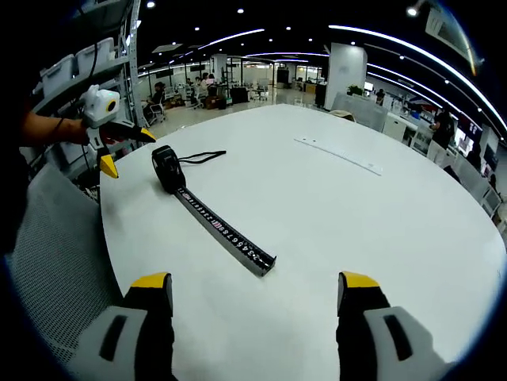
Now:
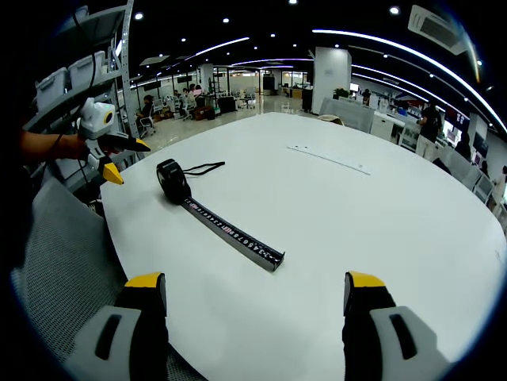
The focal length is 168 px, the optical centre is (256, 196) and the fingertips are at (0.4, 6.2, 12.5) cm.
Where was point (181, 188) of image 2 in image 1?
[175, 176]
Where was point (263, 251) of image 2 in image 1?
[253, 252]
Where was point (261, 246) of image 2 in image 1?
[252, 247]
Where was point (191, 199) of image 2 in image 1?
[184, 189]
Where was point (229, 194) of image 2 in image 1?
[225, 186]
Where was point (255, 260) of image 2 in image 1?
[243, 262]
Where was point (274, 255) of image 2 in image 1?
[264, 258]
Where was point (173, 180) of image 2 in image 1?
[167, 168]
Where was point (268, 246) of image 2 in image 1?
[258, 247]
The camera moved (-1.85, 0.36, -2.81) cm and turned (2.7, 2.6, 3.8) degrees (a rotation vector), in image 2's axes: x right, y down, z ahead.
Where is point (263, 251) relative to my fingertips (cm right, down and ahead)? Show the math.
In image 1: (253, 252)
Lens distortion: small
With the camera's turn undone = (253, 252) rotated by (-2.7, -2.6, -3.8) degrees = (249, 261)
Parallax in x = 249 - 263 = -14 px
Pixels from centre = 249 - 256 = -7 px
Depth = (focal length * move right - pixels from centre * move ahead) / parallax = (168 * (-1.85) - (-7) * (-2.81)) / (-14) = (-310.8 - 19.67) / (-14) = -330.47 / (-14) = 23.6 cm
Right of the camera ≈ 1.0 cm
Down from the camera ≈ 8.0 cm
Offset = (right, down, depth) - fingertips = (1.0, 8.0, 23.6) - (0.4, 6.2, 12.5) = (0.6, 1.8, 11.1) cm
Would closing now pinch that exact spot? no
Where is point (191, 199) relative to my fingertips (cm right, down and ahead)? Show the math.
In image 1: (184, 189)
Lens distortion: too large to triangulate
Estimated depth ≈ 33.0 cm
Right of the camera ≈ -13.5 cm
Down from the camera ≈ 0.7 cm
Offset = (right, down, depth) - fingertips = (-13.5, 0.7, 33.0) - (0.4, 6.2, 12.5) = (-13.9, -5.5, 20.5) cm
Would closing now pinch that exact spot? no
